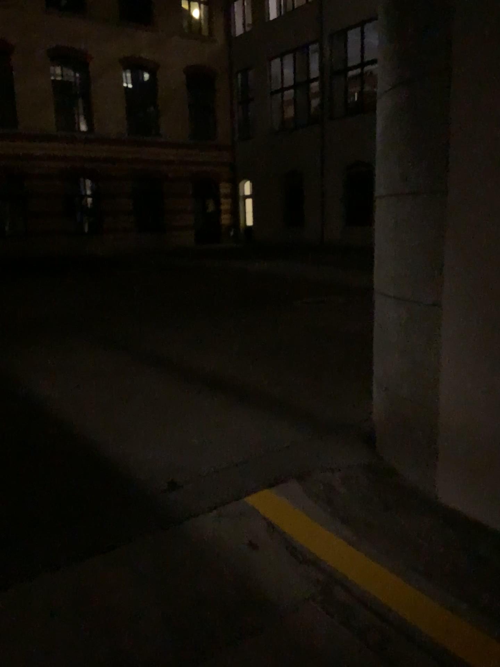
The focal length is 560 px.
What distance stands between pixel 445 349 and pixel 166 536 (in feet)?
5.00

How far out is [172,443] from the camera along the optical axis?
3555 mm

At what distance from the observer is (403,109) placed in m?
2.62

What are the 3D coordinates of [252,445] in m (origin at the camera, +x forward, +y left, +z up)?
(3.44, -0.02, -0.74)

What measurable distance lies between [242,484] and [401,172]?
1.77m

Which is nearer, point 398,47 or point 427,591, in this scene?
point 427,591

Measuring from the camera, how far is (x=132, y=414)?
416 centimetres

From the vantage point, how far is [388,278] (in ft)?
9.81

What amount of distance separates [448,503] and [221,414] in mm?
1815

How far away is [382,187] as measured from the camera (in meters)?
2.89

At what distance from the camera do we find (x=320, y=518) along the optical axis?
8.55 ft

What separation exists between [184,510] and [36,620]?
842mm

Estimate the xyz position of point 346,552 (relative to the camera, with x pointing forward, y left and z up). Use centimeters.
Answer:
(236, -41, -95)

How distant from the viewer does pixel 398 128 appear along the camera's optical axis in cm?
268

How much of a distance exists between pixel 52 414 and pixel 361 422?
231cm

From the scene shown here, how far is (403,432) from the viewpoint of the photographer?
2938 mm

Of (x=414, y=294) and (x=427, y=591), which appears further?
(x=414, y=294)

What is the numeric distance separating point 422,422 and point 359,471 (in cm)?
48

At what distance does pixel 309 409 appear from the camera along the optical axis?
4.05 meters

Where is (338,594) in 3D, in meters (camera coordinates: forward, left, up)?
(2.12, -0.34, -1.02)
